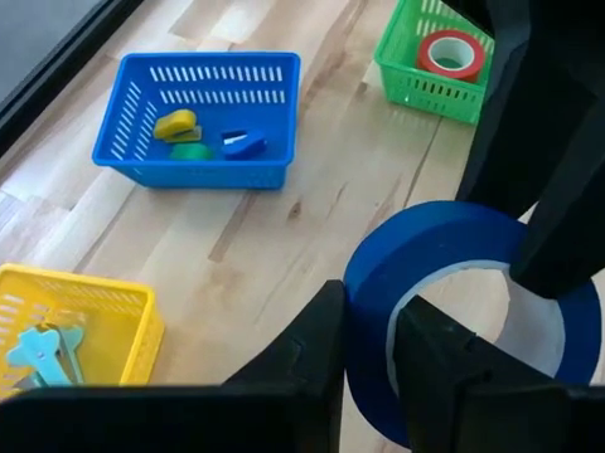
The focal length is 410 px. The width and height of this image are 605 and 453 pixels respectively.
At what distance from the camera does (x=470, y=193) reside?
5.20 inches

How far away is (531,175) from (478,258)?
0.162 ft

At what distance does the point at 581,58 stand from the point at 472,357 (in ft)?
0.339

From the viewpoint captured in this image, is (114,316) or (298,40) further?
(298,40)

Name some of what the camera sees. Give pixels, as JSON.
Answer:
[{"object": "blue tape roll", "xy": [466, 320]}]

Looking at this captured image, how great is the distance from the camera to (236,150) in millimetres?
377

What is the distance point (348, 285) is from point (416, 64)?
1.266 feet

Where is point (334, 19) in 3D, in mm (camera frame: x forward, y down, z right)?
(488, -249, 39)

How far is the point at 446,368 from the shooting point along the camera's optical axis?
6.2cm

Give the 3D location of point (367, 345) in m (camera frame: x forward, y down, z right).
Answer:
(0.092, 0.027, 0.015)

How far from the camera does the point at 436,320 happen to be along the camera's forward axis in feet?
0.264

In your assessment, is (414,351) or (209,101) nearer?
(414,351)

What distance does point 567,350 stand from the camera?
105mm

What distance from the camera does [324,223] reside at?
1.245 feet

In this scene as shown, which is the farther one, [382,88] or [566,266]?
[382,88]

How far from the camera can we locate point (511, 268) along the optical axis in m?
0.103

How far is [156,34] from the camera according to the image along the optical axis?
48.5 centimetres

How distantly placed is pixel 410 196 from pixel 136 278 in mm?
260
